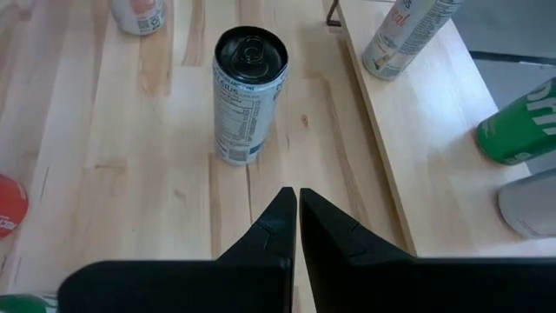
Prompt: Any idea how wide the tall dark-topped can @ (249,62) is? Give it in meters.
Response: 0.053m

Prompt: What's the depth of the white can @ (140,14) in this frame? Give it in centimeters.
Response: 35.3cm

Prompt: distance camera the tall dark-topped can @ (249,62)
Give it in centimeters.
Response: 20.6cm

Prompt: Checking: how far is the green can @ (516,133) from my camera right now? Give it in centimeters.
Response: 30.5cm

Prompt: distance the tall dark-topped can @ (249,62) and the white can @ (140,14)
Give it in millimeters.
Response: 239mm

